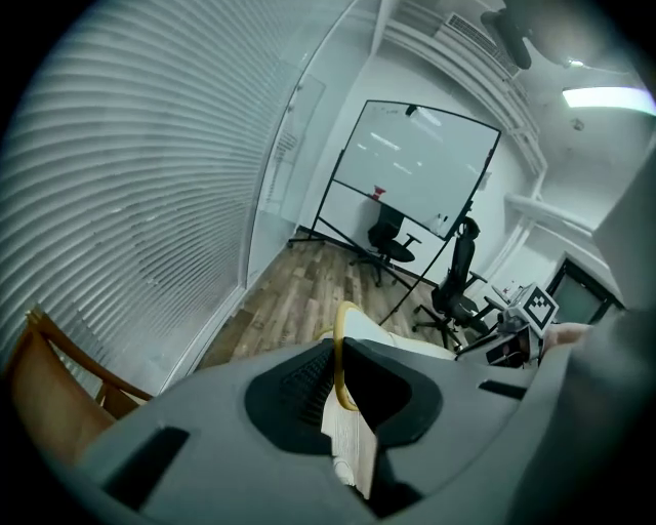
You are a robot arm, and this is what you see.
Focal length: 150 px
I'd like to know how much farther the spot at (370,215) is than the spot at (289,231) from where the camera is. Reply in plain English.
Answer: Around 0.36 meters, I think.
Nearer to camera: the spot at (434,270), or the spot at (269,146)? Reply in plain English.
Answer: The spot at (269,146), I think.
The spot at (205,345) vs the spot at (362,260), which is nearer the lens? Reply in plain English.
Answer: The spot at (205,345) sits closer.
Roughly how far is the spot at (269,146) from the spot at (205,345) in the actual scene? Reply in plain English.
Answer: ~0.98 meters
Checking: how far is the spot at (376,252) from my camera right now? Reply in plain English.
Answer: I'd estimate 2.24 meters.
